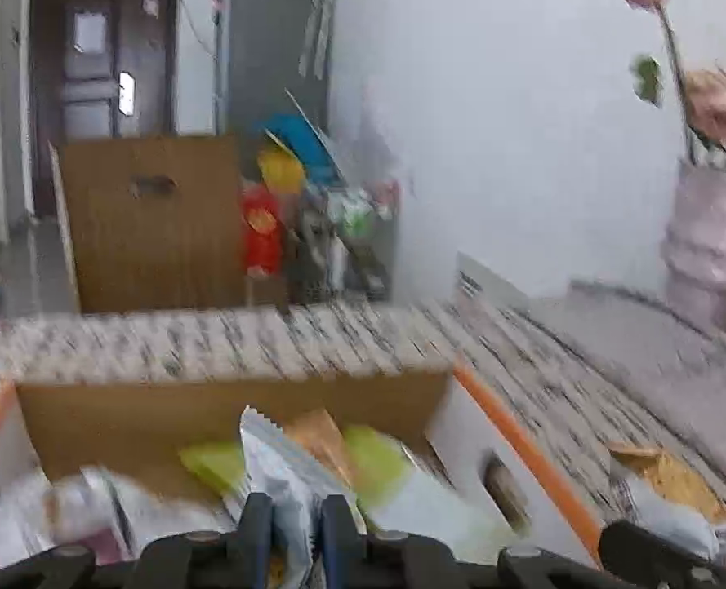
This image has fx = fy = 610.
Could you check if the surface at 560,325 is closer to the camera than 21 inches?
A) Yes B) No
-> B
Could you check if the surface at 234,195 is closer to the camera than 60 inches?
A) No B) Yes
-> B
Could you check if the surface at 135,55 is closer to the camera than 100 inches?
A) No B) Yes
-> A
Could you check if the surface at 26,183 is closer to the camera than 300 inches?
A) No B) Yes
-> B
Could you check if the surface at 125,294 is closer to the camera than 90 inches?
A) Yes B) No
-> A
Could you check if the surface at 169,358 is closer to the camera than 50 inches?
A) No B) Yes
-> B
